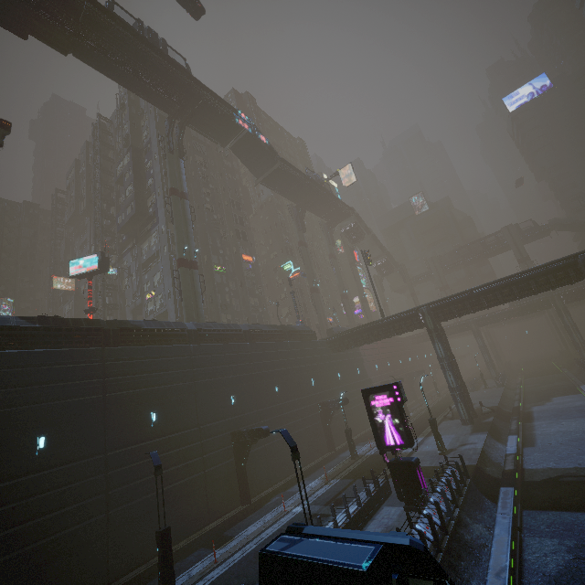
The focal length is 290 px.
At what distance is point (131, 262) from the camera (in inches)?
1688

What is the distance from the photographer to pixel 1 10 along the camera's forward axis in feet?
77.8

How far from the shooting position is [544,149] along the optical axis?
74812 millimetres

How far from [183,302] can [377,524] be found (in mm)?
23564

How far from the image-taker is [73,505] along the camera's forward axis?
14.5m

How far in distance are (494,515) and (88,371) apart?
22.7m

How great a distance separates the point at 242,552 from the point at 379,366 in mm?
37896

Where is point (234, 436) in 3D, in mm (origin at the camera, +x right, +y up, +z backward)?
(-4415, -10951, -22250)

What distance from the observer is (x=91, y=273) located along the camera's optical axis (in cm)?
2989

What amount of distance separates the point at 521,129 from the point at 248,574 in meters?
106

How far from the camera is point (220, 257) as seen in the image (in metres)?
43.3

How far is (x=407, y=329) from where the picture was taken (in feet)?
107

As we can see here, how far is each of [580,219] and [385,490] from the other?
7326 cm

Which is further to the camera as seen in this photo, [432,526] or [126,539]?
[126,539]

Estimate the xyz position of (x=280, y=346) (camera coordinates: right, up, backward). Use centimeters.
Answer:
(-130, -571, -3070)

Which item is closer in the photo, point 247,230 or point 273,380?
point 273,380

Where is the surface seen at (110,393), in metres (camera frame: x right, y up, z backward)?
(-10.94, -6.06, -17.55)

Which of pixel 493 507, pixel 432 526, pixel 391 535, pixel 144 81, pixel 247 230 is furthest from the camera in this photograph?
pixel 247 230

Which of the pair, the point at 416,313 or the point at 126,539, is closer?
the point at 126,539

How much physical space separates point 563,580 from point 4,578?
2132cm

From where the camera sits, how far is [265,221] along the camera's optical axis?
61.7 meters

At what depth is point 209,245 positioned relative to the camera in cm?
4172

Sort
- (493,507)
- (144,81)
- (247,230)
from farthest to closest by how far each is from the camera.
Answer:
(247,230)
(144,81)
(493,507)
